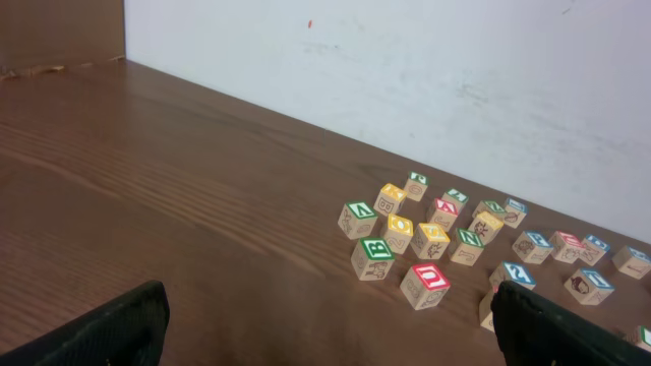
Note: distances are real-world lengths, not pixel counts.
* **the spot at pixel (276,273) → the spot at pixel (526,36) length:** 49 centimeters.
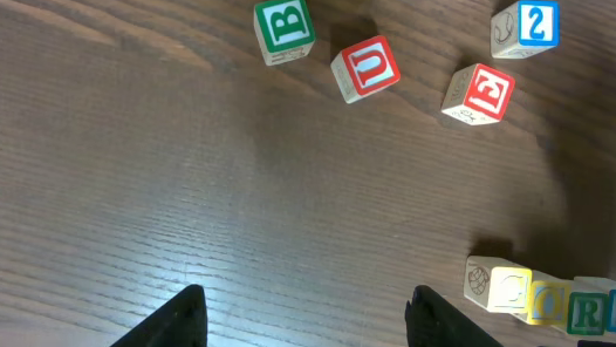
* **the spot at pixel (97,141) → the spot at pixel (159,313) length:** 20 centimeters.
